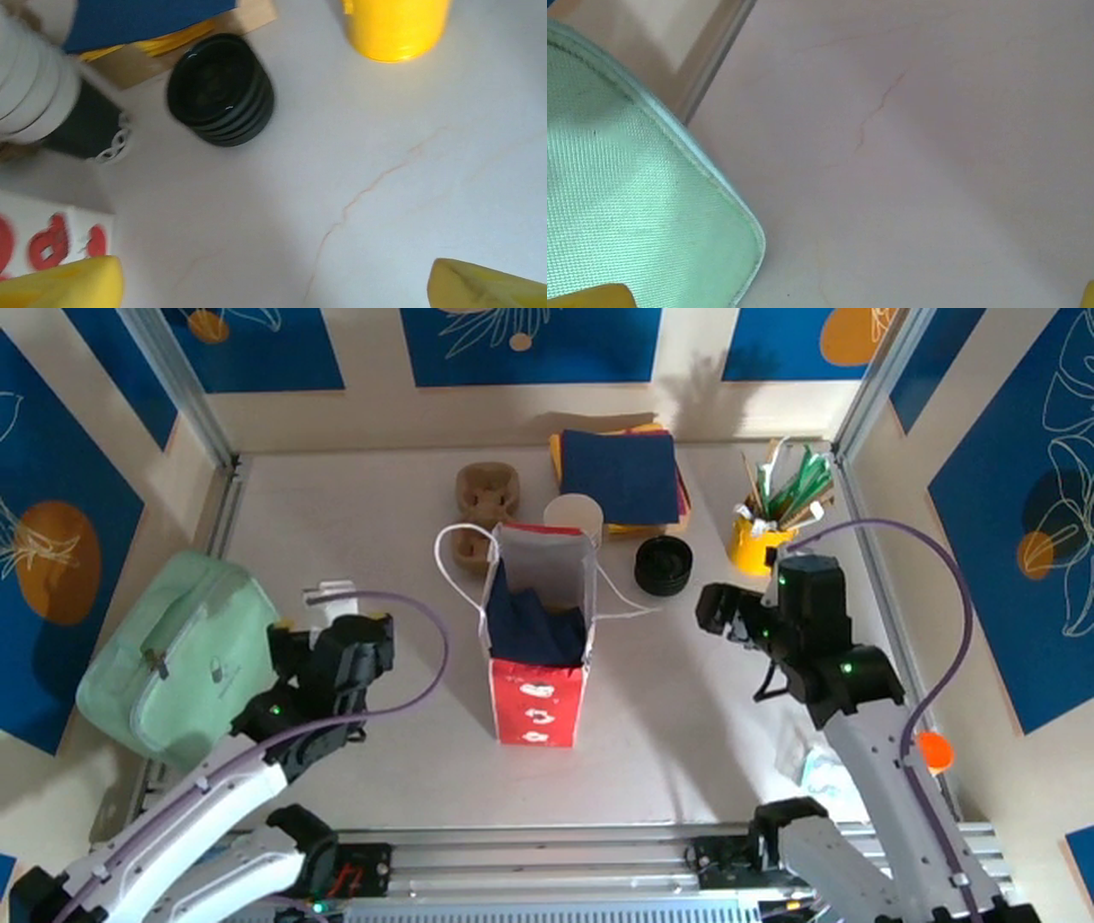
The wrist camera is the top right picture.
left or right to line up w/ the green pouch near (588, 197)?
left
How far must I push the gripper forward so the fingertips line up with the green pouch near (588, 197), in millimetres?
85 mm
